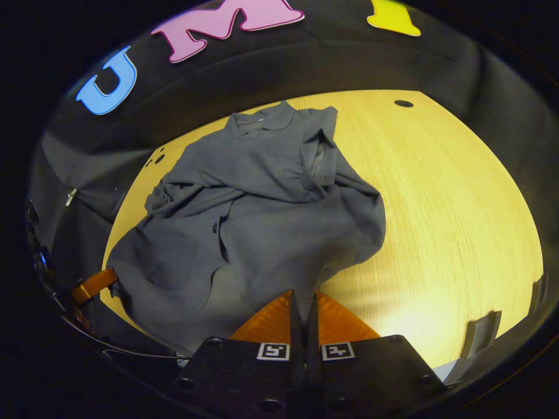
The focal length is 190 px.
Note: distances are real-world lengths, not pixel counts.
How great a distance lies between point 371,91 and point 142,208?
0.810m

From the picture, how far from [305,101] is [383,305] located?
23.27 inches

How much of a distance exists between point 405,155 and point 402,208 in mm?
128

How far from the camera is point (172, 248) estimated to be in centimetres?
29.7

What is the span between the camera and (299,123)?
0.393 metres

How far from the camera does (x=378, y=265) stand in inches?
7.42

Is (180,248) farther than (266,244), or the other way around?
(180,248)

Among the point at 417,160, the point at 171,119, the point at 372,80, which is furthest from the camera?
the point at 171,119

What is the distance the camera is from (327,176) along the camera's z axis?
24.1cm

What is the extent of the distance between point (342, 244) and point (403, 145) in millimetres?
256

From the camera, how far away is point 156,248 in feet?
1.010

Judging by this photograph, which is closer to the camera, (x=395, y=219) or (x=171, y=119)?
(x=395, y=219)

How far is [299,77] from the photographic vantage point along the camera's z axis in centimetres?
41.4

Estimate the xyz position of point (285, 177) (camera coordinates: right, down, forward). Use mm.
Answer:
(8, -50, 256)

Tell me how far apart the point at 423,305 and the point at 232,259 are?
0.833 feet

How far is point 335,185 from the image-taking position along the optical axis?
0.244 m

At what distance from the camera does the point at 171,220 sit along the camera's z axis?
0.319 m

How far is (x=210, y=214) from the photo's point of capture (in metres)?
0.312

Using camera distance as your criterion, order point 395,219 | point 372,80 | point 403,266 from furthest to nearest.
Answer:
point 372,80 → point 395,219 → point 403,266

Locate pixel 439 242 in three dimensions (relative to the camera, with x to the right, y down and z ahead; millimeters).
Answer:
(203, 48, 168)

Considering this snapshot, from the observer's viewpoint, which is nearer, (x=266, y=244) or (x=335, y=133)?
(x=266, y=244)

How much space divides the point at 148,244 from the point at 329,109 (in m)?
0.510

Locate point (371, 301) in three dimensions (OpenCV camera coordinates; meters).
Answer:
(0.102, 0.119, 0.168)
